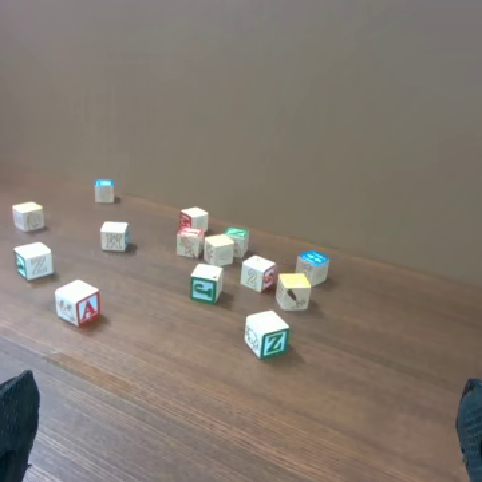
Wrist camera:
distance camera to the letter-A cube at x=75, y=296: 414 millimetres
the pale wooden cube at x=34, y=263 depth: 482 millimetres
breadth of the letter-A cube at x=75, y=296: 41 millimetres
